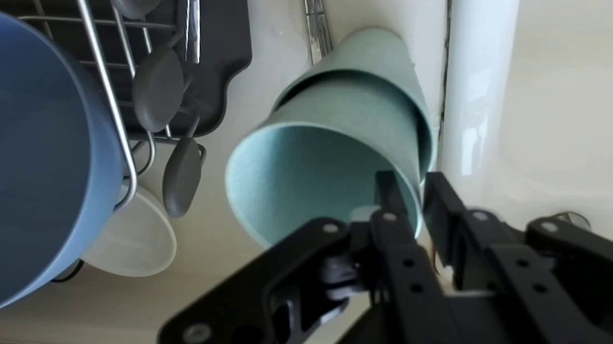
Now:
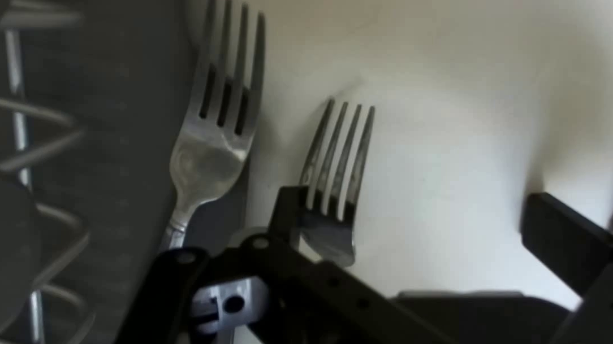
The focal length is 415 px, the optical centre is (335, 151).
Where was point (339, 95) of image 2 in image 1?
out of view
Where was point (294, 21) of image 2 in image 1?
out of view
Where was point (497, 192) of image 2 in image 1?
out of view
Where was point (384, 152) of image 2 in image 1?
out of view
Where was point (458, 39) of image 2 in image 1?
out of view
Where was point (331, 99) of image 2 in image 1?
out of view
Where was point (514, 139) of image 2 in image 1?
out of view
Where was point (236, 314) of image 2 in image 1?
on the gripper
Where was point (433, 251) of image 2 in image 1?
out of view
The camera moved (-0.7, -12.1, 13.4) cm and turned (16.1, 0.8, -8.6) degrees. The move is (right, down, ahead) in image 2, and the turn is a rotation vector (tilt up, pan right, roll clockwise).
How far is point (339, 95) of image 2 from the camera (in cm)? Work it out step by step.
Same point in image 1: out of view, so can't triangulate
Depth ≈ 14.9 cm
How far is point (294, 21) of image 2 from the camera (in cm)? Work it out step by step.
Same point in image 1: out of view, so can't triangulate
Depth ≈ 14.5 cm
